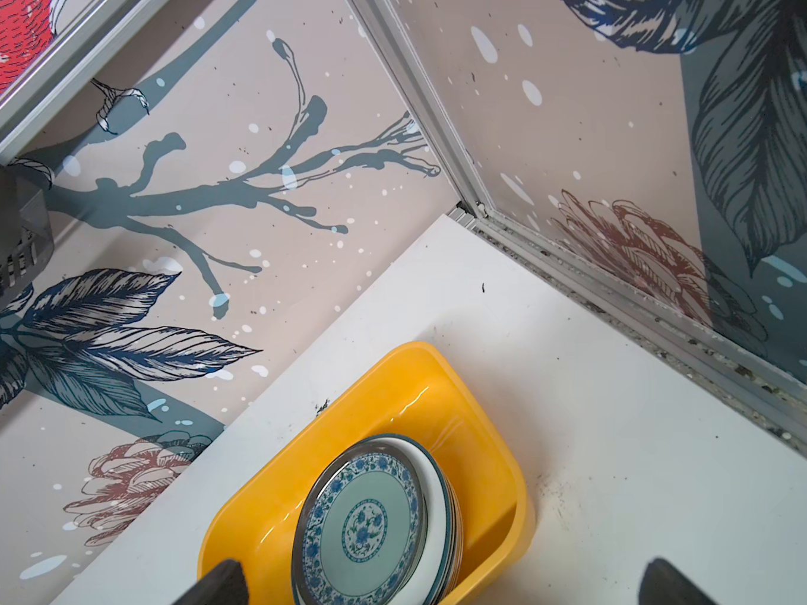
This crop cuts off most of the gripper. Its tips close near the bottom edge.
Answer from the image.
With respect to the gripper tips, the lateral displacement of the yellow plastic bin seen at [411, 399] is 41 mm left.
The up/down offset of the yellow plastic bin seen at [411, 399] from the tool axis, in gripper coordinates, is 178 mm down.
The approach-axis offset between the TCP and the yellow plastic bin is 350 mm.
